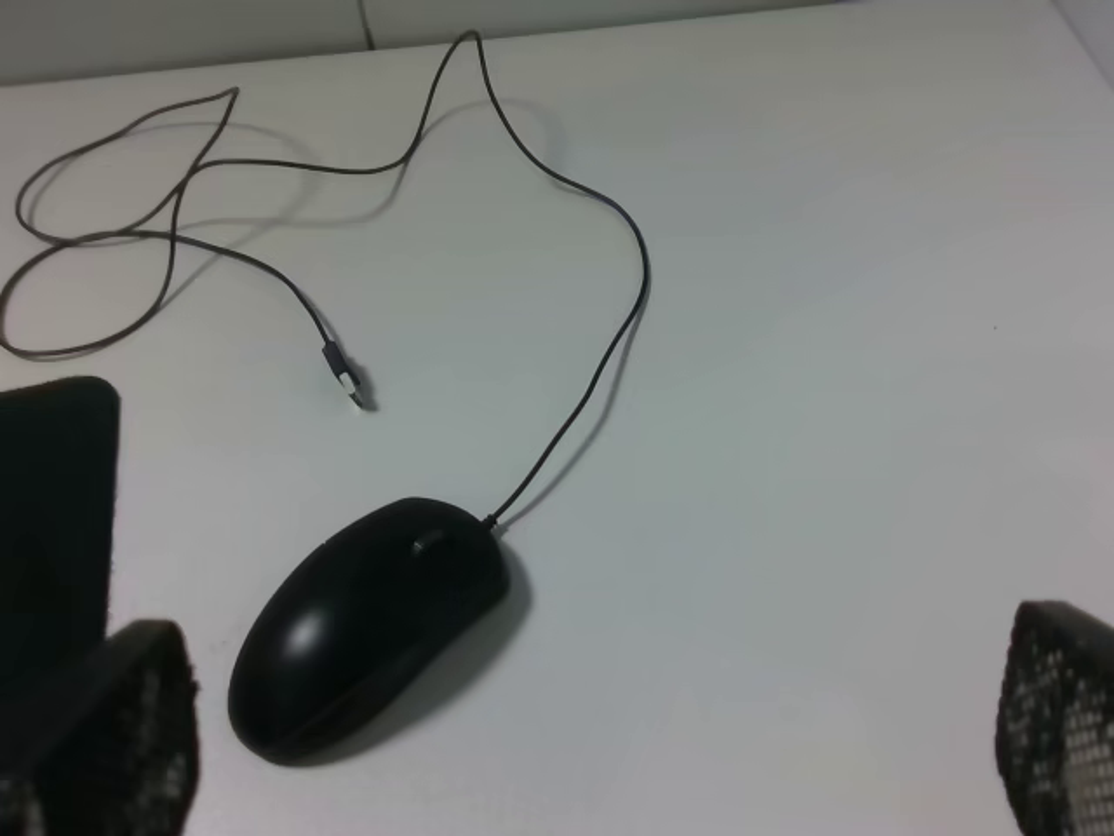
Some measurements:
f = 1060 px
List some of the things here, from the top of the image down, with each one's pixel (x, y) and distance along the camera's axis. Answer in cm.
1. black mouse pad: [58, 439], 46.6 cm
2. black computer mouse: [375, 603], 37.1 cm

